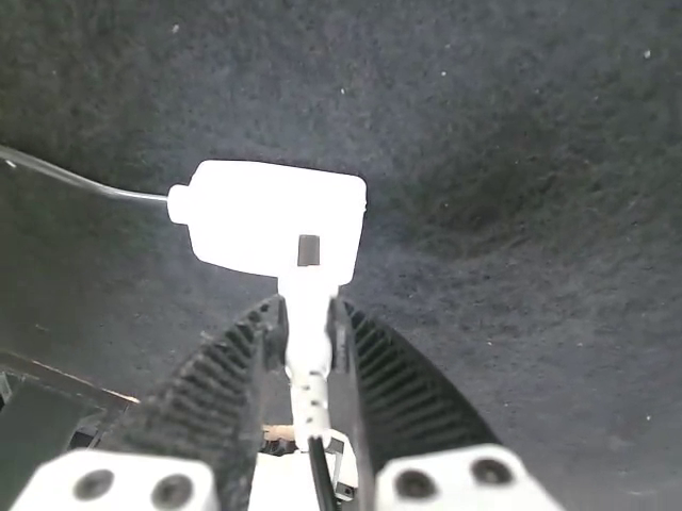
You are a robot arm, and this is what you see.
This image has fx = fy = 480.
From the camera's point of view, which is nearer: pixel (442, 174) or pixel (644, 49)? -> Between pixel (442, 174) and pixel (644, 49), the lens is nearest to pixel (644, 49).
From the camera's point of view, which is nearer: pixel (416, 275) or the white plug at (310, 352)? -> Between pixel (416, 275) and the white plug at (310, 352), the lens is nearest to the white plug at (310, 352).
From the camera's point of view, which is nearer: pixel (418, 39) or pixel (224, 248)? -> Between pixel (418, 39) and pixel (224, 248), the lens is nearest to pixel (418, 39).
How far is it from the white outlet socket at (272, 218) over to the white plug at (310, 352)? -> The distance of the white outlet socket at (272, 218) from the white plug at (310, 352) is about 4.1 centimeters.
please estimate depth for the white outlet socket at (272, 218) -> The distance from the camera to the white outlet socket at (272, 218) comes out to 14.0 centimeters.
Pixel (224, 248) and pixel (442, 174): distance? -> Measured point to point, pixel (224, 248) and pixel (442, 174) are 6.9 centimeters apart.
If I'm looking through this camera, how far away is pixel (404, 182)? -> Measured from the camera, pixel (404, 182) is 13.6 centimeters away.
